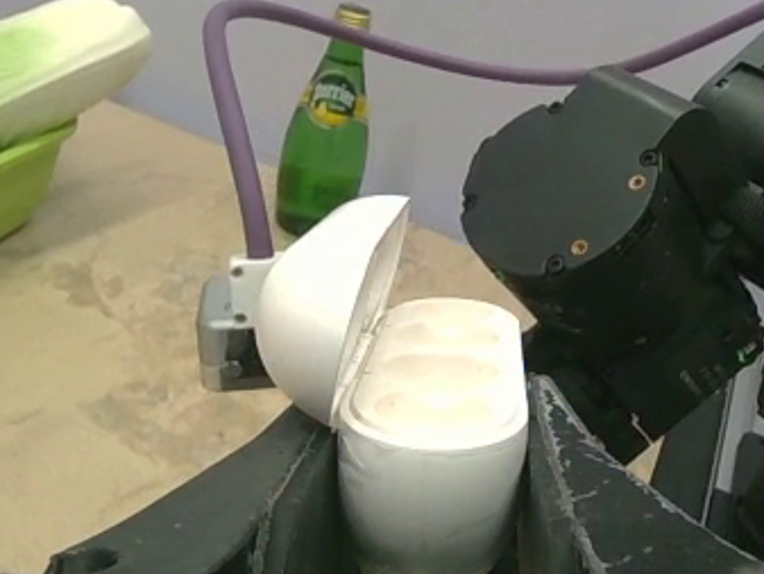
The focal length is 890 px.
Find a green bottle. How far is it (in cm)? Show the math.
Pixel: (334, 144)
Edges: (284, 136), (366, 136)
Size in the image = 366 - 284 = 82 px
True size ≈ 6.4 cm
Depth = focal length · true size / size in the image = 890 · 6.4 / 82 = 69.5 cm
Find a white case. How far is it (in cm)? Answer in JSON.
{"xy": [429, 450], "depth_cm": 10.3}
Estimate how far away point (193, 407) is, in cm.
50.0
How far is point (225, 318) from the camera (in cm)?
24.9
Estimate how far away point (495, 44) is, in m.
0.783
